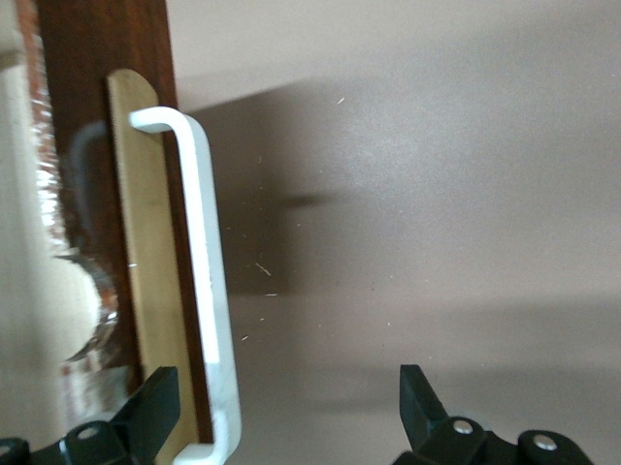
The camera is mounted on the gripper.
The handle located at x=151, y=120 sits 130 mm from the gripper's fingertips.
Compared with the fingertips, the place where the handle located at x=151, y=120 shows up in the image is higher.
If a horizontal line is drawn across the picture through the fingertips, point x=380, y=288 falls above it.
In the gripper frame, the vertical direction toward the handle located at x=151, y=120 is up.
